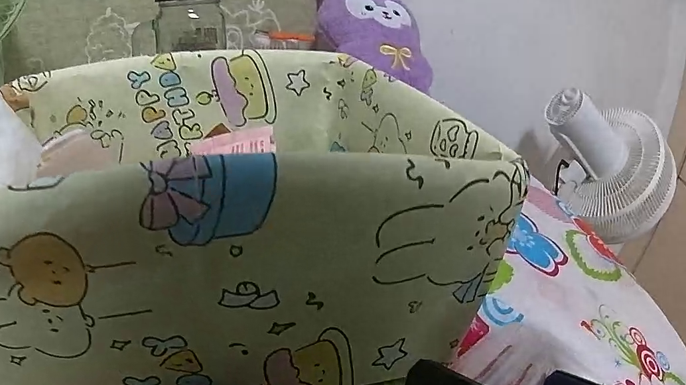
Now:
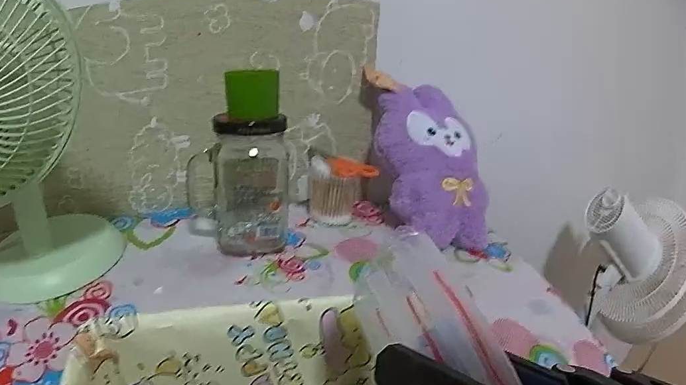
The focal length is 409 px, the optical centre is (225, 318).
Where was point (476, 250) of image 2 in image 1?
hidden
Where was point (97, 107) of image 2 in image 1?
[57, 2]
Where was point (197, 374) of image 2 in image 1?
[100, 122]
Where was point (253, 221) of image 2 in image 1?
hidden
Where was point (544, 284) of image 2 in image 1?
hidden
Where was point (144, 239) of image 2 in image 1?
hidden
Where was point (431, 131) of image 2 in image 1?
[369, 7]
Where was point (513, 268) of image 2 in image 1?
hidden
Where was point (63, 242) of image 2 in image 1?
hidden
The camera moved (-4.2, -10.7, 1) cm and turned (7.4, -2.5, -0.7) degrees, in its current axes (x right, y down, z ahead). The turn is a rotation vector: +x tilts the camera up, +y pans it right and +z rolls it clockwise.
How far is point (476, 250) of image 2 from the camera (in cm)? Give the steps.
Match in image 1: hidden, so can't triangulate
Depth ≈ 41.4 cm
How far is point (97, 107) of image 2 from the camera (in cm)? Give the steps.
Match in image 1: (57, 2)
Lens distortion: too large to triangulate
Depth ≈ 43.2 cm
